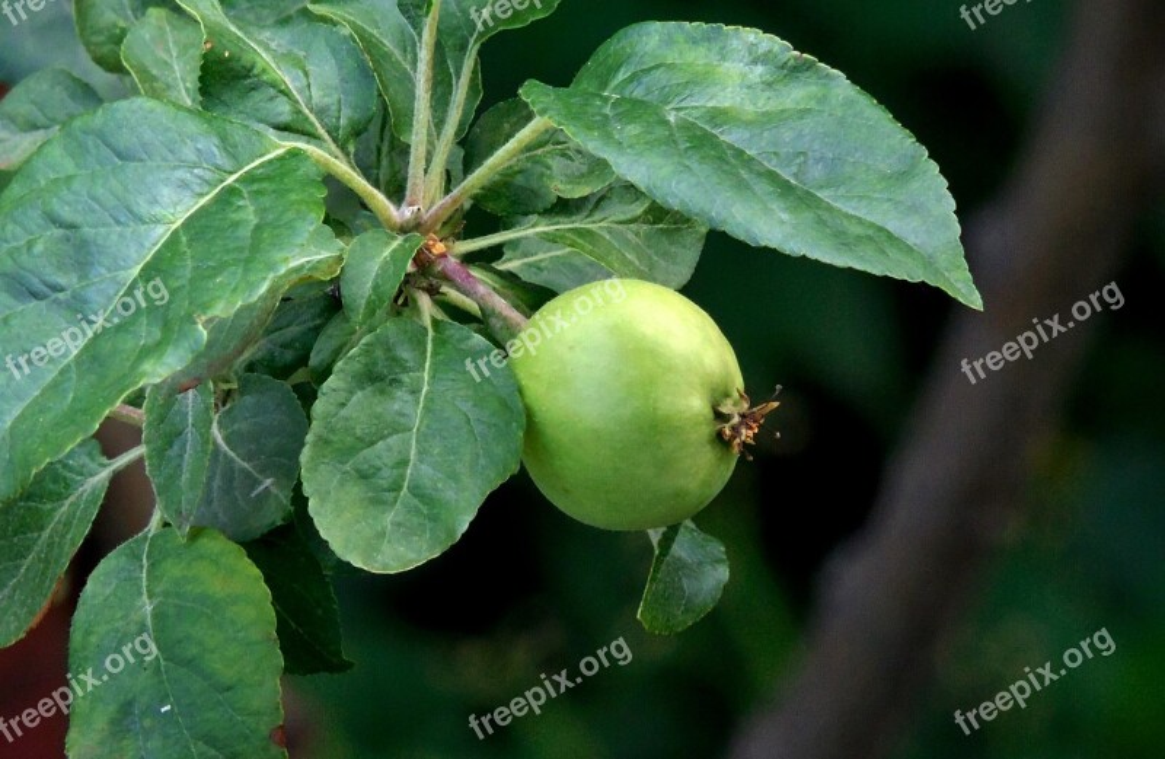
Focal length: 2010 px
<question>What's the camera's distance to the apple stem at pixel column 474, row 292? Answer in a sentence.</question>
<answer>The distance from the camera to the apple stem at pixel column 474, row 292 is 34.7 cm.</answer>
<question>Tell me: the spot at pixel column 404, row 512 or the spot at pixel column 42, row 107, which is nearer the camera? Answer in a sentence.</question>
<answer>Between the spot at pixel column 404, row 512 and the spot at pixel column 42, row 107, the lens is nearest to the spot at pixel column 404, row 512.</answer>
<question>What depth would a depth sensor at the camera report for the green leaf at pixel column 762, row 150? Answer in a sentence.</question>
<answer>The green leaf at pixel column 762, row 150 sits 31.9 cm from the camera.</answer>
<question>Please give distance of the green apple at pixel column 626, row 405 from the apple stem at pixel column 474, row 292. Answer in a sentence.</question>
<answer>The segment joining the green apple at pixel column 626, row 405 and the apple stem at pixel column 474, row 292 has a length of 4.1 cm.</answer>
